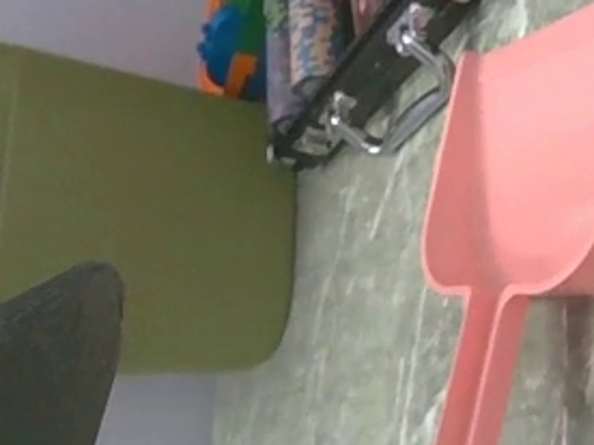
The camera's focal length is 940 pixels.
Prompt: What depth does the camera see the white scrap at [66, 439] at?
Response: No white scrap in this image.

